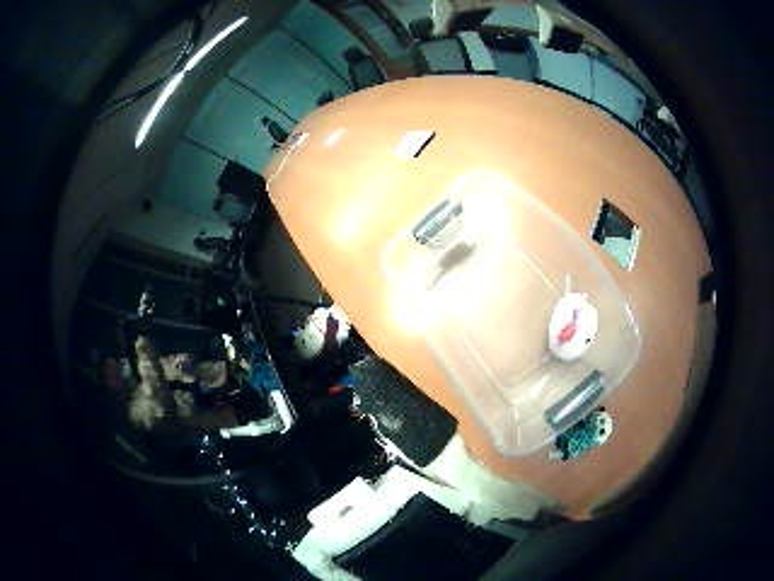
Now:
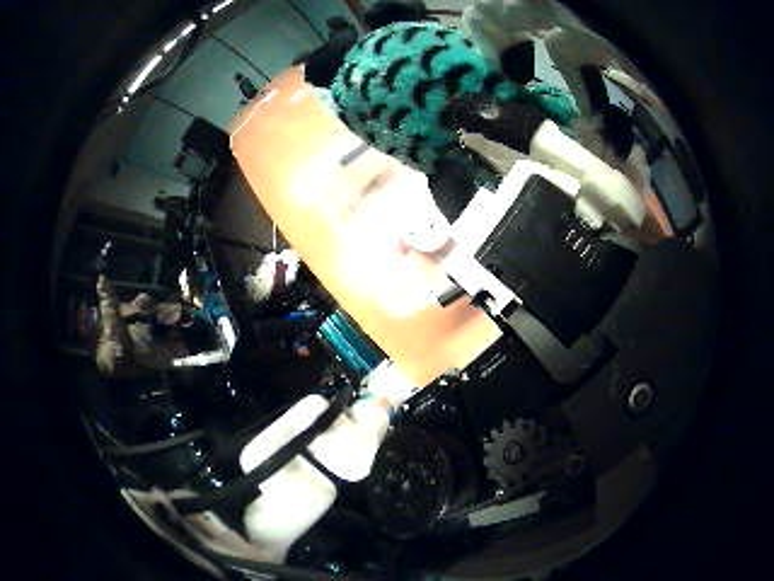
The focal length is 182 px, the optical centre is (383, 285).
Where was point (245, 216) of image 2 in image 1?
[288, 267]
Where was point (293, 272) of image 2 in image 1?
[345, 330]
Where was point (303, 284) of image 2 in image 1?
[357, 343]
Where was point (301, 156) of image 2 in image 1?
[349, 214]
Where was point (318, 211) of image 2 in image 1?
[382, 288]
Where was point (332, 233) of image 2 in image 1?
[404, 318]
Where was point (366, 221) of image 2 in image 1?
[448, 307]
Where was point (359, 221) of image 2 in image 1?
[439, 306]
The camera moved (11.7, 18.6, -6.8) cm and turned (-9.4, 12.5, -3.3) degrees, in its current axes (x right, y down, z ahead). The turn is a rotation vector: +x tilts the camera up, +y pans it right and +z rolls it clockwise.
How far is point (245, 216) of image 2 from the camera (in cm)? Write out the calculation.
In image 1: (288, 267)
Lens distortion: too large to triangulate
Estimated depth ≈ 220.5 cm
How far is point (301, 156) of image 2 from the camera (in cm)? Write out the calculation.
In image 1: (349, 214)
Lens distortion: too large to triangulate
Estimated depth ≈ 70.7 cm
